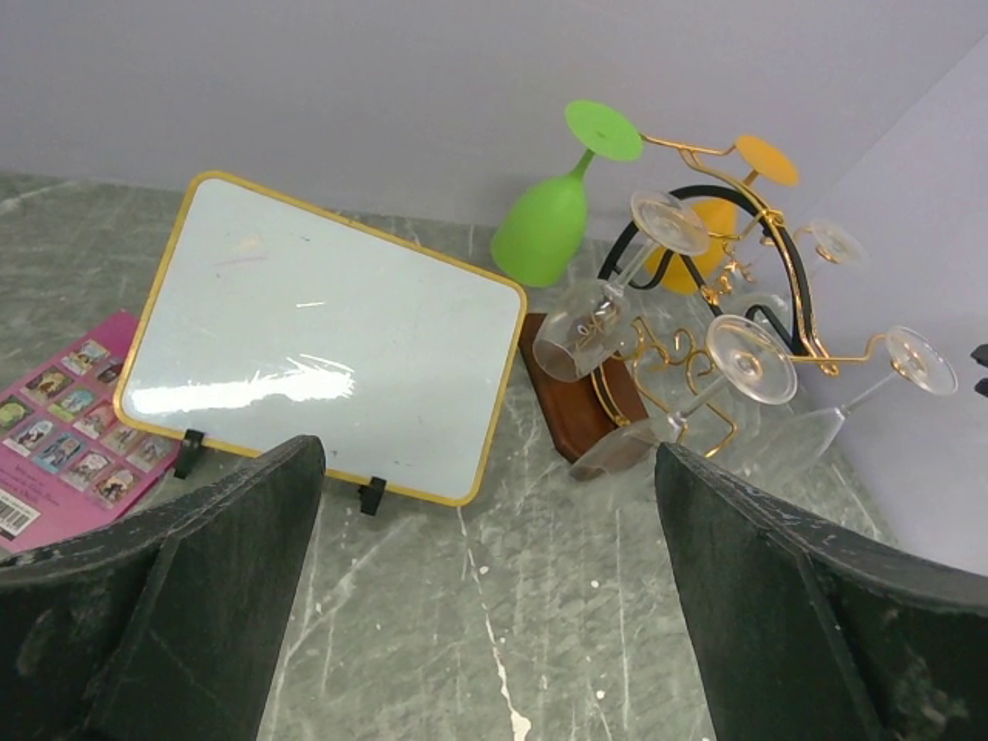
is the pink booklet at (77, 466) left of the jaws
yep

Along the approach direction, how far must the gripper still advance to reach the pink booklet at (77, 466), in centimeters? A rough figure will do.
15 centimeters

